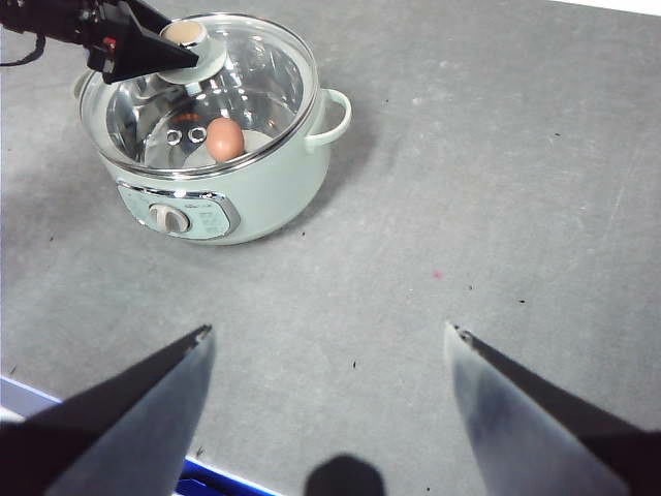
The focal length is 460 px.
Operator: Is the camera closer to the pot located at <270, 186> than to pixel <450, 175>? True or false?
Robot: True.
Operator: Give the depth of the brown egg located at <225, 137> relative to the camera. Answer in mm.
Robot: The brown egg located at <225, 137> sits about 506 millimeters away.
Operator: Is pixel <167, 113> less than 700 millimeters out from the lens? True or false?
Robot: True.
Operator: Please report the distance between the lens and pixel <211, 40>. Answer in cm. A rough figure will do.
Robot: Estimated at 45 centimeters.
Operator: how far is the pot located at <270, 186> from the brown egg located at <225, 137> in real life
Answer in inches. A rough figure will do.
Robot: Around 4 inches.
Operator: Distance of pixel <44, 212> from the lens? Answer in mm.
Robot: Looks like 570 millimeters.
